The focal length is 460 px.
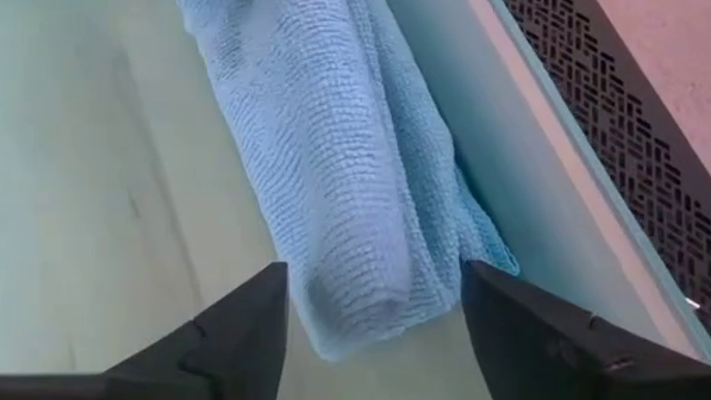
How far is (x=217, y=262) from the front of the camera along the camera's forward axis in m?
0.15

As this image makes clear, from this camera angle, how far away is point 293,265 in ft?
0.42

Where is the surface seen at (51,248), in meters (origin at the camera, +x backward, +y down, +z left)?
(-0.150, 0.017, 0.105)

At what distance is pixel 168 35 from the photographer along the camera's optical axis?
17.4 cm

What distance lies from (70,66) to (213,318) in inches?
5.79

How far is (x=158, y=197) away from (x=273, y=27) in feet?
0.23

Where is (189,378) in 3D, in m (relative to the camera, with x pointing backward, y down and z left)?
(-0.055, 0.022, 0.021)

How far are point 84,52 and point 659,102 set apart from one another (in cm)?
51.1

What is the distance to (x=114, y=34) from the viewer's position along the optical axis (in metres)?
0.17

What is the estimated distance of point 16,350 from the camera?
141 mm

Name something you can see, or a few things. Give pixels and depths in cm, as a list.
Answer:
- blue towel (318, 129): 12.5 cm

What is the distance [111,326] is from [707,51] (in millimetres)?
1403

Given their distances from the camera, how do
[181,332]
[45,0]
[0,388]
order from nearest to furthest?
[0,388], [181,332], [45,0]

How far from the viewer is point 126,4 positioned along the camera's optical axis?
17.7cm

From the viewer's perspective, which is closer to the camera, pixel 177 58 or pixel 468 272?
pixel 468 272

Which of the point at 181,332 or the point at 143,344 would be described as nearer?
the point at 181,332

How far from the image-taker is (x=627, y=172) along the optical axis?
453 millimetres

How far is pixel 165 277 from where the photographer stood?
0.488ft
